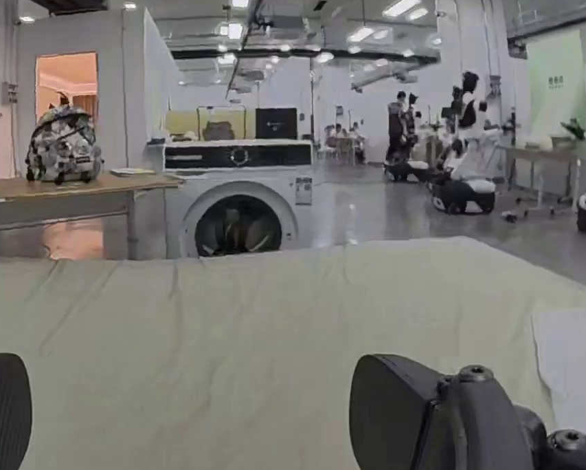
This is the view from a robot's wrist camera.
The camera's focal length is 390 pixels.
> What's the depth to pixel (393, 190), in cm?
600.7
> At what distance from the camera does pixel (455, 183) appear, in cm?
413.3
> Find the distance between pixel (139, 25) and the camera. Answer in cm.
543.3
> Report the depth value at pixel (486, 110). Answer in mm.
3922
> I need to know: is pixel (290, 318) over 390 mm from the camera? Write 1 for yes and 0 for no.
1
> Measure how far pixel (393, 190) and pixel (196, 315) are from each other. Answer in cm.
567.7
